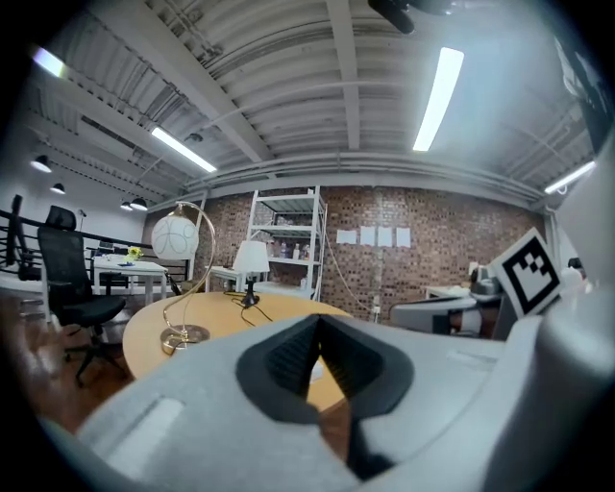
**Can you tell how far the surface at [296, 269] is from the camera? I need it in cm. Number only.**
218

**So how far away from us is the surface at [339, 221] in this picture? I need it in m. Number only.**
2.13

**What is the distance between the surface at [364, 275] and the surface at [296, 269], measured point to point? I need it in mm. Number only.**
1014

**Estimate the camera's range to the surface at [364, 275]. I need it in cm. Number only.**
195

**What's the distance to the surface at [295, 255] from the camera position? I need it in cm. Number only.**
171

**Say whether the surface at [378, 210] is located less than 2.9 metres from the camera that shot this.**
Yes.

